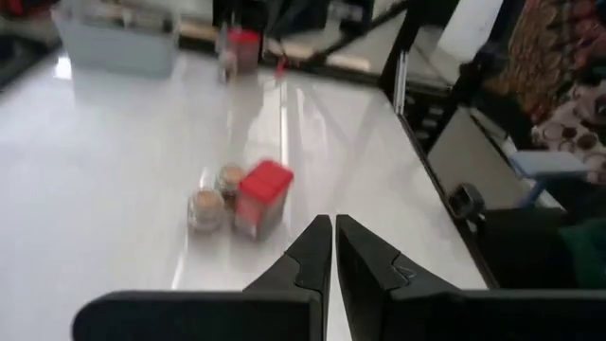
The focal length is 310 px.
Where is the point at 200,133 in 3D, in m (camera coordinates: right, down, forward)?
(-0.172, -0.067, 0.499)

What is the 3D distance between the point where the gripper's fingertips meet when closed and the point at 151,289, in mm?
273

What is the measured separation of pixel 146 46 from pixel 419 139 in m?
0.752

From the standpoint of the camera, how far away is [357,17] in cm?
37.3

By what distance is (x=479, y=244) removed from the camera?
46.5cm

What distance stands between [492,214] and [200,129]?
1.668ft

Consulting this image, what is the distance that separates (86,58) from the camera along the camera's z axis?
1.766ft

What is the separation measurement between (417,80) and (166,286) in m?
0.811

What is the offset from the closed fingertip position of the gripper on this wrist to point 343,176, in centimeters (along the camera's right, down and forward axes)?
(5.2, -1.5, 39.6)

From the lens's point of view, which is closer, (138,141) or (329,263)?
(329,263)

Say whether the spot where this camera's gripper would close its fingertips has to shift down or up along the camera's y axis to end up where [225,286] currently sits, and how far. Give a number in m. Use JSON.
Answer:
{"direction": "down", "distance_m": 0.101}

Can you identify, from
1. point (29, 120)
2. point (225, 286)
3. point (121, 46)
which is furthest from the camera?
point (121, 46)

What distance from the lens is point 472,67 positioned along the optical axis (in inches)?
31.80

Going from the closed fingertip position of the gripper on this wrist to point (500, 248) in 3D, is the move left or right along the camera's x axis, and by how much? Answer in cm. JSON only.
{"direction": "right", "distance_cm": 29.0}

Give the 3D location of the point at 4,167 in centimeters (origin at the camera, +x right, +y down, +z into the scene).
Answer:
(-35.8, -0.8, 36.1)

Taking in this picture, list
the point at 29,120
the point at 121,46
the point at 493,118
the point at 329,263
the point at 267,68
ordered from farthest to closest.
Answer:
1. the point at 493,118
2. the point at 267,68
3. the point at 121,46
4. the point at 29,120
5. the point at 329,263

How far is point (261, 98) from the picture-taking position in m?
0.626

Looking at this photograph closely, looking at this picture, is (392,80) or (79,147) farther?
(392,80)

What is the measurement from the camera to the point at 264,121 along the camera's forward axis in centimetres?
56.8

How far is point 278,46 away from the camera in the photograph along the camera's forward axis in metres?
0.797

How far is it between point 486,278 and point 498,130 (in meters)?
3.006

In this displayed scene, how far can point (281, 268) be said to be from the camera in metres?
0.067

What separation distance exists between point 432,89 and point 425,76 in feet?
0.219

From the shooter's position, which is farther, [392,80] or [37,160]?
[392,80]

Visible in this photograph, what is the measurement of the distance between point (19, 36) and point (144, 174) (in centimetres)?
38.6

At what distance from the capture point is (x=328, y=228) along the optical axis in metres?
0.091

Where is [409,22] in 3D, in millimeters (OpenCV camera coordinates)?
(244, -356, 714)
